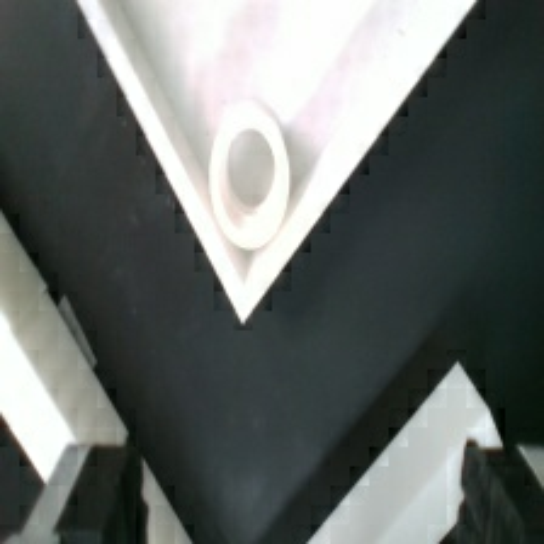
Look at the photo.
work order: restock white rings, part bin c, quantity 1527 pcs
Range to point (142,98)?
around 0.157 meters

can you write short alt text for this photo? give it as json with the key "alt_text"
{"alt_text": "a white ring resting in the corner of a pale tray on a dark surface, with gripper fingers at the bottom edge"}

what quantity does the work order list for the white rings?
1527 pcs

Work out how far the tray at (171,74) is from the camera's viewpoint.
around 0.182 meters

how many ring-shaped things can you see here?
there's just one.

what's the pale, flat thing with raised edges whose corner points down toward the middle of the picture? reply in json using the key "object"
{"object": "tray"}

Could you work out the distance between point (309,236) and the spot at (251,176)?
around 0.034 meters

